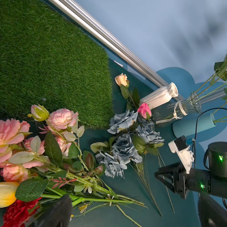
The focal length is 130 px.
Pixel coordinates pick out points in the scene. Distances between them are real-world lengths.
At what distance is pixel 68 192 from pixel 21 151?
17.1cm

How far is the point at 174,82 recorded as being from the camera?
65.6 cm

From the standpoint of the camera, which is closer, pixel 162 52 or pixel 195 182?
pixel 195 182

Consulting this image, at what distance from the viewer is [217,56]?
493 millimetres

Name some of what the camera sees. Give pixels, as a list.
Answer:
- glass vase [177,110]

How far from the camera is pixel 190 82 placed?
2.116 feet

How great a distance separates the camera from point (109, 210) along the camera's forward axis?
0.341 metres

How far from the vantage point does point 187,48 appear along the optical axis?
47.7 cm

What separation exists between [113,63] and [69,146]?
34.6 cm

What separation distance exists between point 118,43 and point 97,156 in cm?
35.4

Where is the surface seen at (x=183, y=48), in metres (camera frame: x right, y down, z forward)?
(0.278, -0.241, 0.479)

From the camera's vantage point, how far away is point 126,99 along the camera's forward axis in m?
0.508

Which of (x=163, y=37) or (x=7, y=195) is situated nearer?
(x=7, y=195)

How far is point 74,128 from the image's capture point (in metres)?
0.297

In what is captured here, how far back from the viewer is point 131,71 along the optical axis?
0.556m

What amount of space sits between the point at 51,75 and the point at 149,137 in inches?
11.26

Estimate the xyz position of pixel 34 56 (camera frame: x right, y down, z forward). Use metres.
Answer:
(-0.178, -0.121, 0.339)

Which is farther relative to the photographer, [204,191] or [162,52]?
[162,52]
